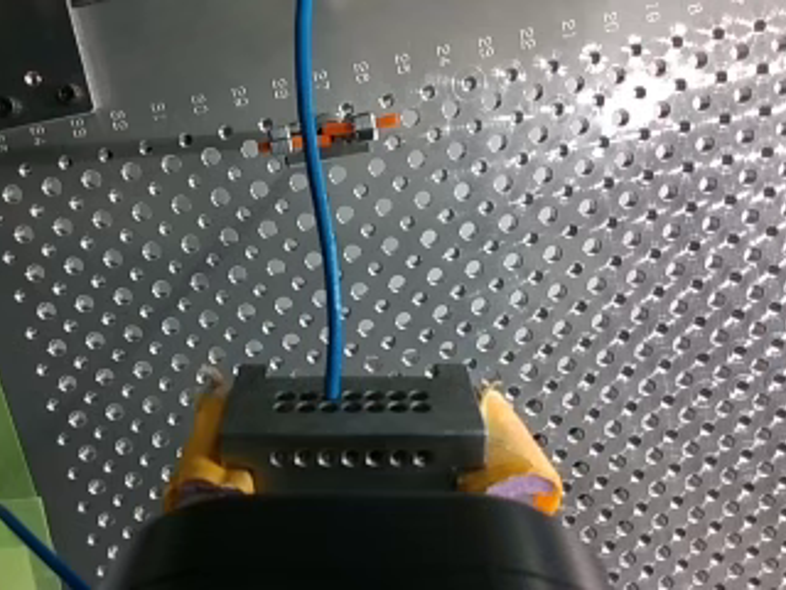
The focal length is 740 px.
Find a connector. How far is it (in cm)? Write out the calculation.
Position in the image: (350, 416)
Opposite edges: (222, 428), (482, 428)
Span in the image = 482 − 222 = 260 px
Physical span ≈ 4.1 cm
Depth = focal length × physical span / span in the image = 740 × 4.1 / 260 = 11.7 cm
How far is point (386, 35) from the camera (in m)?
0.352
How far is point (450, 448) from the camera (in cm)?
11.5
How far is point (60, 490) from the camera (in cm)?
40.4
